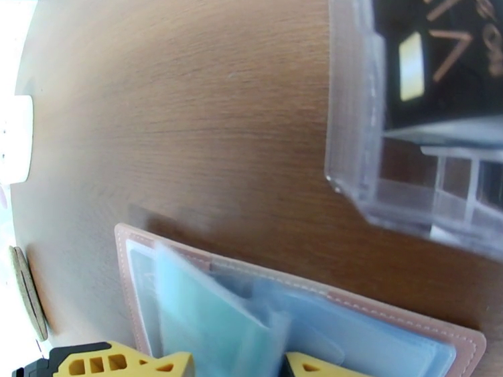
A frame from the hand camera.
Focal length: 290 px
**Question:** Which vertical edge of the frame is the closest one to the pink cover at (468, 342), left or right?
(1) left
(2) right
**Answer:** (2)

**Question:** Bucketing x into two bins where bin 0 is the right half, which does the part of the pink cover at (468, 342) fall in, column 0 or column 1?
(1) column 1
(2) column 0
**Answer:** (2)

